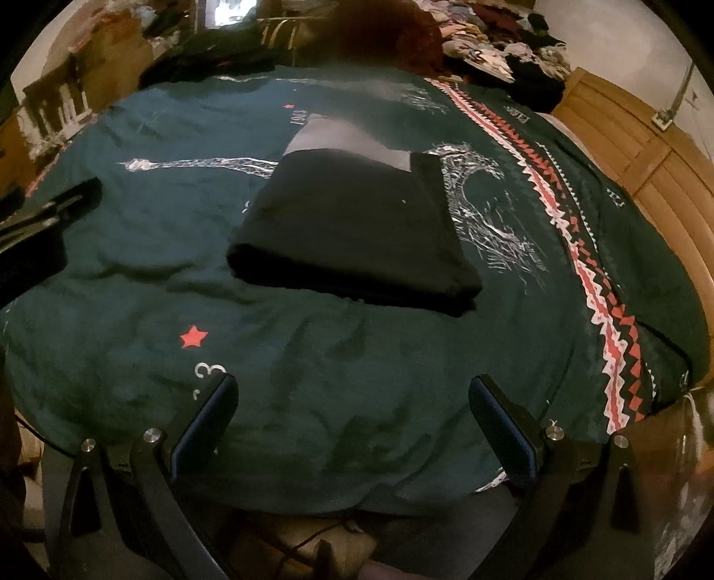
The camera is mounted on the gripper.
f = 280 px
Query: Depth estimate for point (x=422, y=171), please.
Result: 394 millimeters
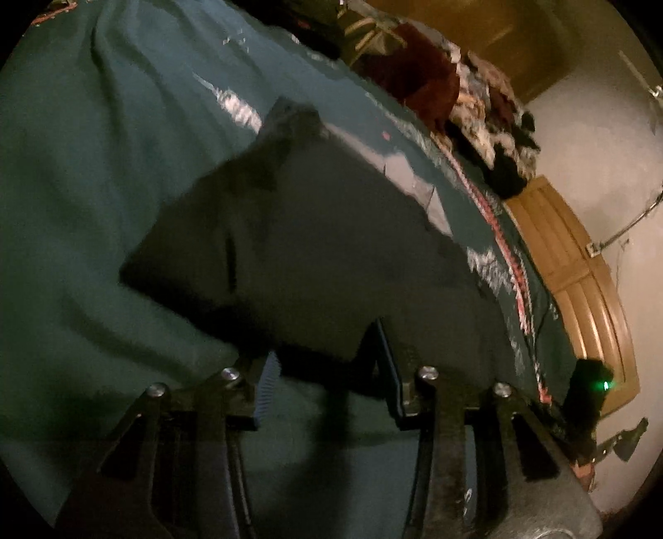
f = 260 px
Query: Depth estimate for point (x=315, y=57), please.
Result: 527 millimeters
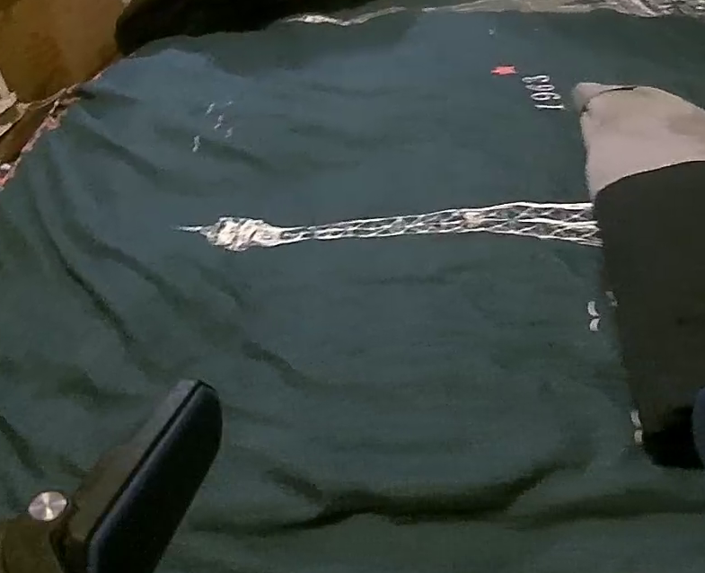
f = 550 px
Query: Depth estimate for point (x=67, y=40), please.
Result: 1416 millimeters
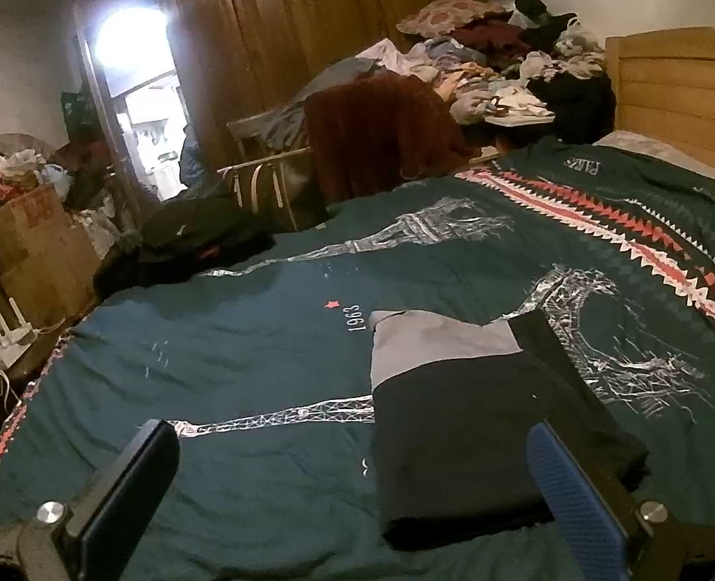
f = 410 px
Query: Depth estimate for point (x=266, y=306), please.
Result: 823 millimeters
